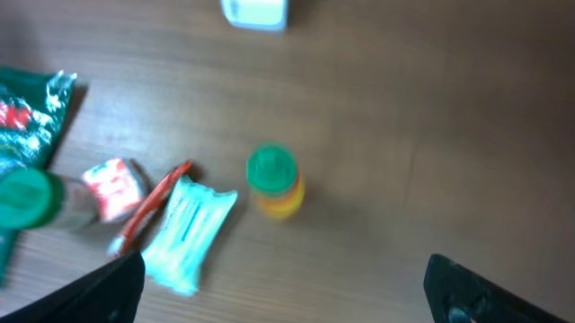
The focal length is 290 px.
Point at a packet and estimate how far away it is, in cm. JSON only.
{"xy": [199, 206], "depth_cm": 34.3}
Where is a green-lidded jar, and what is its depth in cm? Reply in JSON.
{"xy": [47, 200], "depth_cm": 30.1}
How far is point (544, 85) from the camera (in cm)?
40.5
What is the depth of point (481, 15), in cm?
43.8
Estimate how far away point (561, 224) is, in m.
0.358
